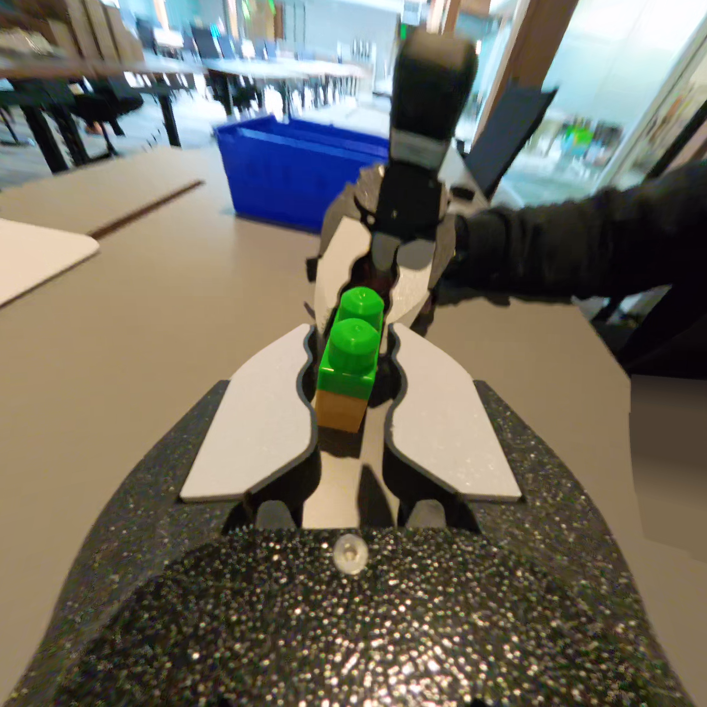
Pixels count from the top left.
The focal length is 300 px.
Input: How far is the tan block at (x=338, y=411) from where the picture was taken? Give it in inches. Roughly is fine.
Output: around 7 in
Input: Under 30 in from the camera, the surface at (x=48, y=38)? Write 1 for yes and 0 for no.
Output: 0
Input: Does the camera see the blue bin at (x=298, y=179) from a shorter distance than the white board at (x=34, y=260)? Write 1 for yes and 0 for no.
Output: 0
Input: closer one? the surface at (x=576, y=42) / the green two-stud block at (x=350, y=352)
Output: the green two-stud block at (x=350, y=352)
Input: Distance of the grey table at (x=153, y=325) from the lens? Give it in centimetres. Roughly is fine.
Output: around 25 cm
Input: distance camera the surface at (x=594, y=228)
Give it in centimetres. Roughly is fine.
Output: around 35 cm
